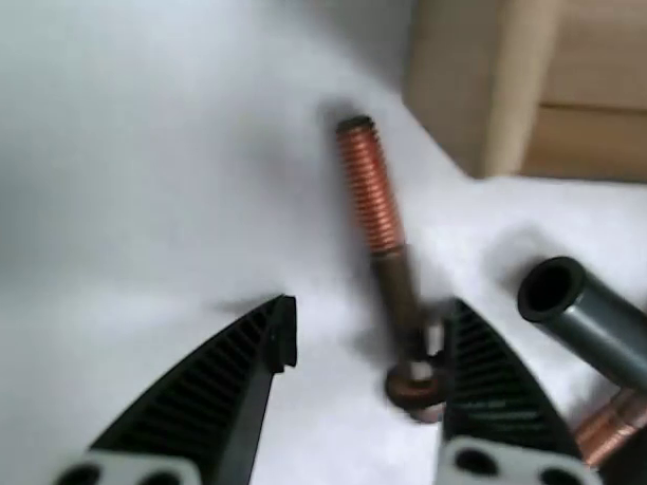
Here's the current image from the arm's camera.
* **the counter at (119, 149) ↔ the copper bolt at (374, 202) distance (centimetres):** 5.9
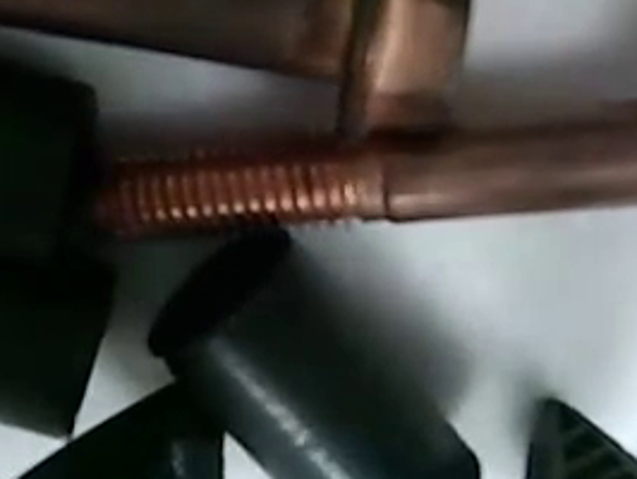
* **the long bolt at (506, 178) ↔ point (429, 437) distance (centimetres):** 3.0
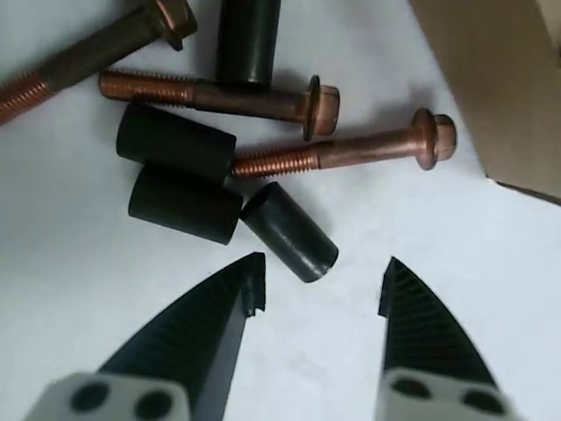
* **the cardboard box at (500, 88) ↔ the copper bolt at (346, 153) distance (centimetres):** 4.9
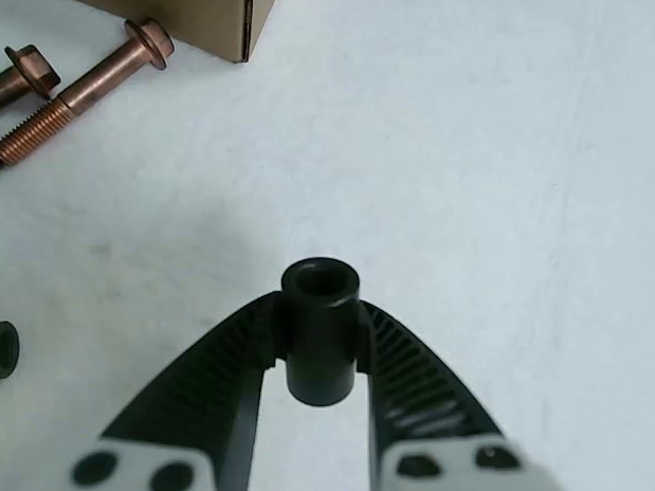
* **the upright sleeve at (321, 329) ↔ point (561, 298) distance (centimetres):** 13.8
